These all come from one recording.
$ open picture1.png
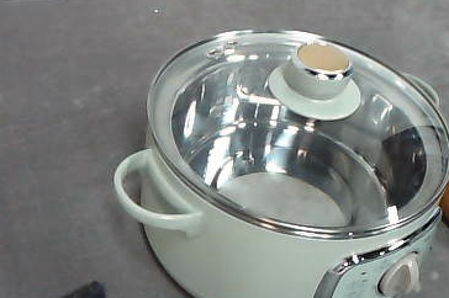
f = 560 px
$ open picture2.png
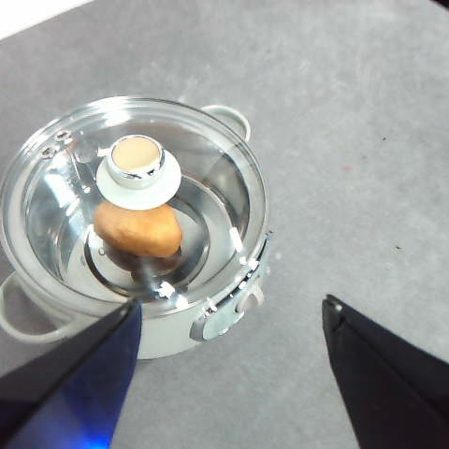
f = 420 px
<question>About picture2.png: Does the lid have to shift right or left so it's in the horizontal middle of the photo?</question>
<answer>Right</answer>
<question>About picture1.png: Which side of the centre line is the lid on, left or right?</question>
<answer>Right</answer>
